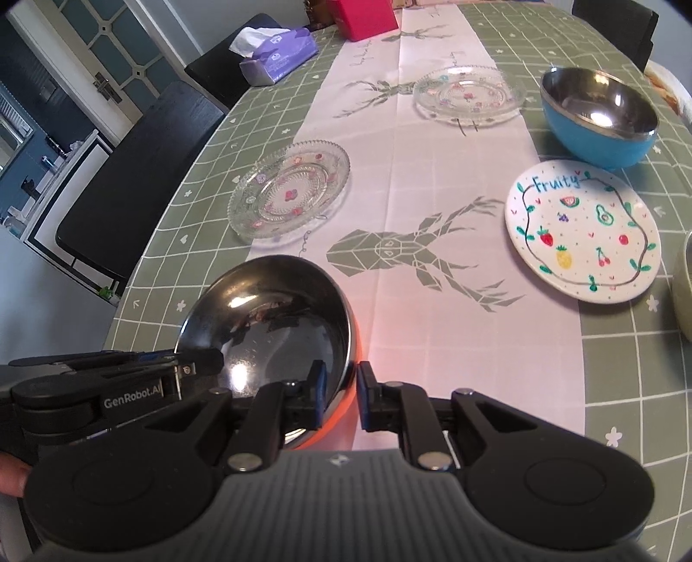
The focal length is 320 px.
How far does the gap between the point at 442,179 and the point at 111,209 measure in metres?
0.474

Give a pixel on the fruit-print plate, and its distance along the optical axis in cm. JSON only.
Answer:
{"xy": [582, 234], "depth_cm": 20.7}

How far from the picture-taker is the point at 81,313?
4.414ft

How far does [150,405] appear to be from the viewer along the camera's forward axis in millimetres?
125

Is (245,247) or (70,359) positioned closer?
(70,359)

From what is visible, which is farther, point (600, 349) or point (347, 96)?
point (347, 96)

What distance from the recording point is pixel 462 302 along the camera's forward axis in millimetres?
227

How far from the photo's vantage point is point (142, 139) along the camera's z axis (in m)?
0.467

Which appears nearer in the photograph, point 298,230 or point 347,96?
point 298,230

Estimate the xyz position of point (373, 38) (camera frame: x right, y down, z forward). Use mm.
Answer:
(75, -569, 563)

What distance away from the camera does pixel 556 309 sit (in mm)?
197

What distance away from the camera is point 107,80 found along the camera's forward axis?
118.8cm

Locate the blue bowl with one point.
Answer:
(599, 116)

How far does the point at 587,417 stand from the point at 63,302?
76.88 inches

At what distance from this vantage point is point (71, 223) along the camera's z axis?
13.57 inches

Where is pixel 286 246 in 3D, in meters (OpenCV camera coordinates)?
(-0.053, -0.044, 0.317)

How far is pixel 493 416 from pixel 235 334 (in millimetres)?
166

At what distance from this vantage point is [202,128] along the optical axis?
0.559 m

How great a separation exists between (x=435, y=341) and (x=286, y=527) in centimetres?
19.7
